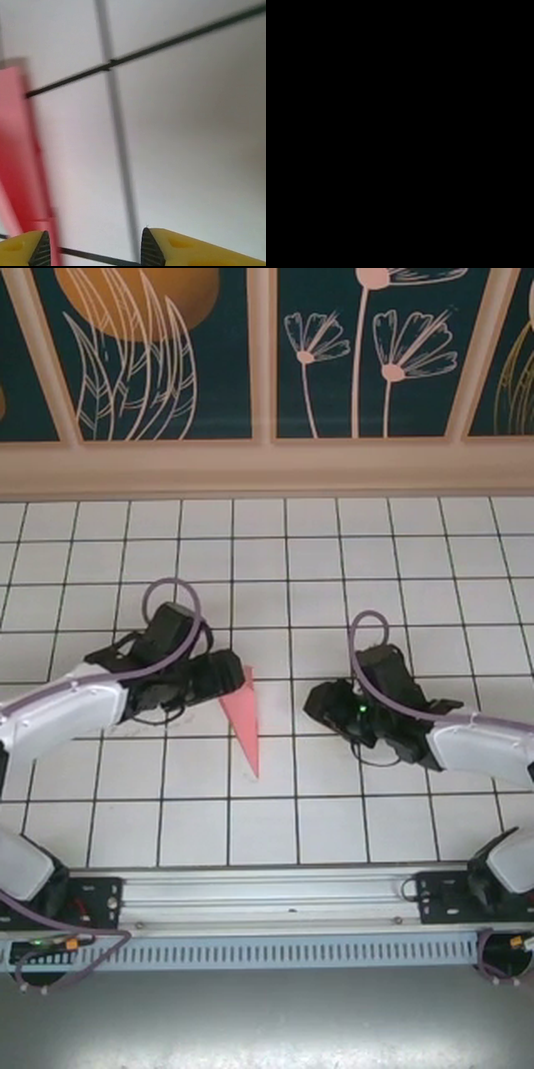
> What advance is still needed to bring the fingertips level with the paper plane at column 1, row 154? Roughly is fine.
11 centimetres
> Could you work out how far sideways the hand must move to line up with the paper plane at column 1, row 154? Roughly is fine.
6 centimetres left
